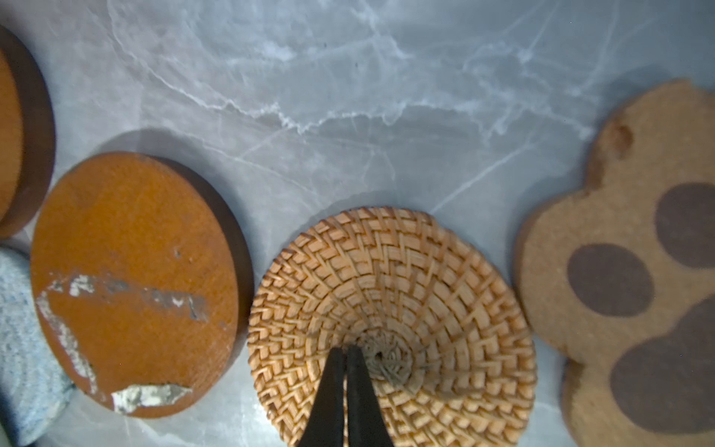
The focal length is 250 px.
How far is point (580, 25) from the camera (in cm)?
7.9
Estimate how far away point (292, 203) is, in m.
0.102
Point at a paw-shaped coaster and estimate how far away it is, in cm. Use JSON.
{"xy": [626, 271], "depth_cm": 7.6}
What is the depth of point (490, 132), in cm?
8.6
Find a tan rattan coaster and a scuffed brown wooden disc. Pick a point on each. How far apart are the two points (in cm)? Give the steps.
Tan rattan coaster: at (390, 294), depth ≈ 9.2 cm
Scuffed brown wooden disc: at (131, 278), depth ≈ 10.7 cm
Difference across the image ≈ 10.8 cm
Depth difference = 10.7 − 9.2 = 1.5 cm
Total distance = √(difference across the image² + depth difference²) = √(10.8² + 1.5²) = 10.9 cm
